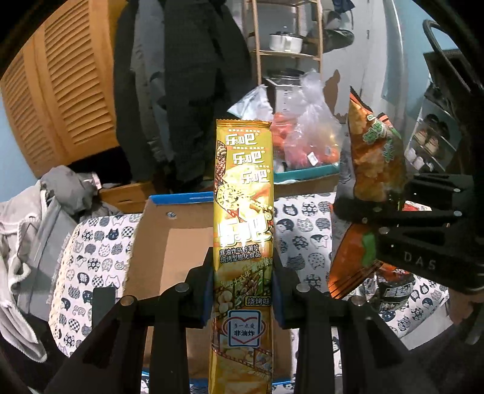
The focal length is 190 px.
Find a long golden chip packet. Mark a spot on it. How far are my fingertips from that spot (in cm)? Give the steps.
Where the fingertips would meet: at (240, 253), depth ≈ 13.1 cm
Long golden chip packet: at (241, 355), depth ≈ 8.2 cm
Forward = object depth - fingertip depth = 8.2 - 13.1 = -4.9 cm
Right of the fingertips ≈ 0.0 cm
Down from the fingertips ≈ 5.3 cm
Distance = √(forward² + right² + down²) = √((-4.9)² + 0.0² + 5.3²) = 7.2 cm
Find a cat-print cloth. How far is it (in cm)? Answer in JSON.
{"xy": [98, 251], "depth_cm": 37.2}
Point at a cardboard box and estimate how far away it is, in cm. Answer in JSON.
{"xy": [174, 238], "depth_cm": 39.6}
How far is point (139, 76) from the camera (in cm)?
37.4
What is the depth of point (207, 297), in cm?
8.2
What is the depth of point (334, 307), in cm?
6.7
